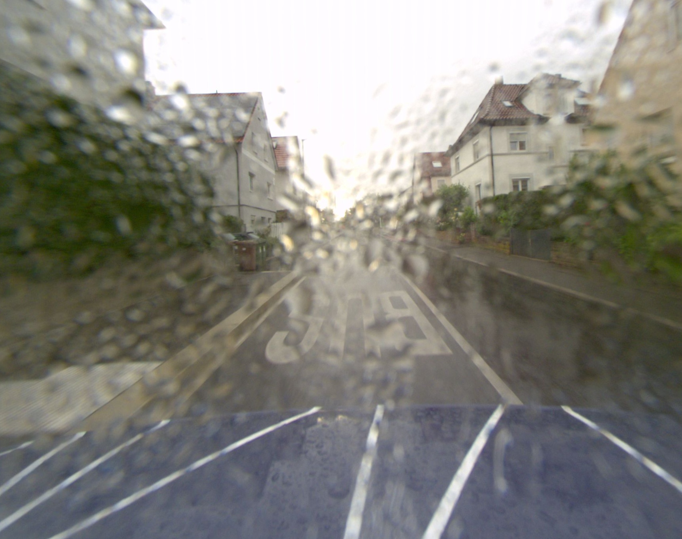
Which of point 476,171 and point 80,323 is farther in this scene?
point 476,171

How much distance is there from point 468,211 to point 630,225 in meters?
14.4

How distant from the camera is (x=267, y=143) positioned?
1036 inches

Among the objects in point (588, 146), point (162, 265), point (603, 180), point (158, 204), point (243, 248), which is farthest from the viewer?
point (588, 146)

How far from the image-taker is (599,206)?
316 inches

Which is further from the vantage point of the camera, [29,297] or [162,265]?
[162,265]

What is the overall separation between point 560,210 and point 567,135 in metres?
10.1

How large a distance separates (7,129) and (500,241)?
14746 mm

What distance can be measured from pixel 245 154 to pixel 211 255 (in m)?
12.3

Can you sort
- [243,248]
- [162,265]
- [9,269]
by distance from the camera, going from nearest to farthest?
[9,269], [162,265], [243,248]

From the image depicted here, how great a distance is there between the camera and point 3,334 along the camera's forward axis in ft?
16.2

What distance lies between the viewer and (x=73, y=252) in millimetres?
5577

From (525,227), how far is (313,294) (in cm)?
966

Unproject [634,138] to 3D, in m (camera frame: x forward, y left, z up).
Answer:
(8.85, -8.27, 3.65)

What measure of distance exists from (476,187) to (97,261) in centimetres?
2230

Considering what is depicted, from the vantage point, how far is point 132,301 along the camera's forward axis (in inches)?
290

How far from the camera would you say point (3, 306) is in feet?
16.2

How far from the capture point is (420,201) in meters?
41.3

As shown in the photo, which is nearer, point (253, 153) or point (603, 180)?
point (603, 180)

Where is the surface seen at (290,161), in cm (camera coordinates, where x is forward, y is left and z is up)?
(3336, 452, 1015)

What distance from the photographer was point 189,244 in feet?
30.6

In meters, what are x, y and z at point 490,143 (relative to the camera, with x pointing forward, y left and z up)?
(20.31, -9.25, 7.71)

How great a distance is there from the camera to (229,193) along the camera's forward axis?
21.0 m
